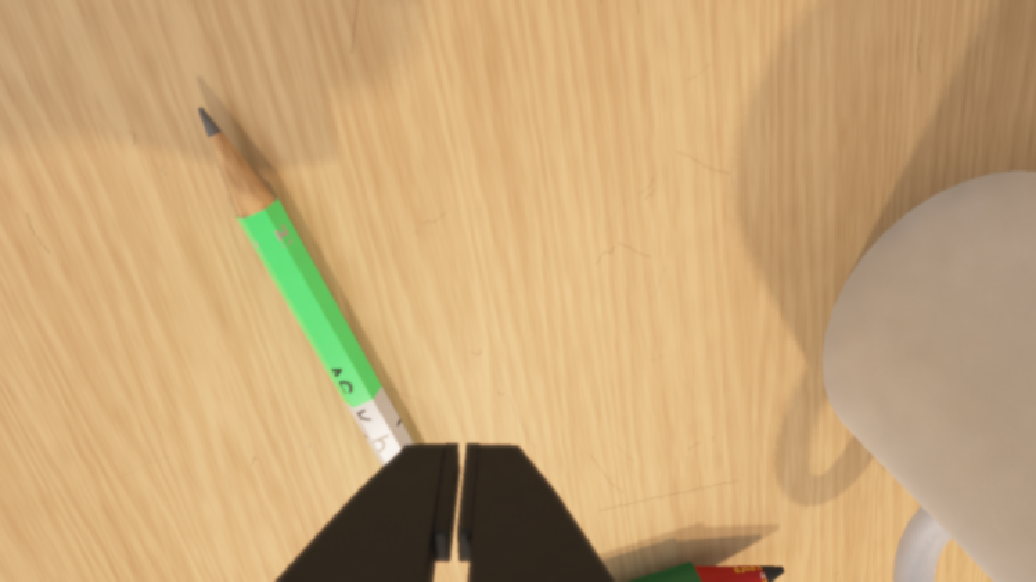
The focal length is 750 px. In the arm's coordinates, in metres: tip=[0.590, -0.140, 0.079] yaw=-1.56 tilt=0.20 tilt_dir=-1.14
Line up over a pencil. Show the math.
Pencil: at (308, 298)
Going straight down, the gripper lands at: (434, 283)
Error right in the picture ≈ -0.027 m
Error up in the picture ≈ 0.003 m
Picture right, in the arm's axes = (cos(yaw), sin(yaw)) = (cos(-1.56), sin(-1.56)) = (0.011, -1.000)
Picture up, in the arm's axes = (-sin(yaw), cos(yaw)) = (1.000, 0.011)
Move = error right × picture right + error up × picture up = -0.027 × (0.011, -1.000) + 0.003 × (1.000, 0.011) = (0.003, 0.027) m
Target = tip + move = (0.590, -0.140) + (0.003, 0.027) = (0.593, -0.113) m
Distance to move = √(0.003² + 0.027²) = 0.027 m
Lined up already (within 0.02 m)? 0.027 ≥ 0.02, so no
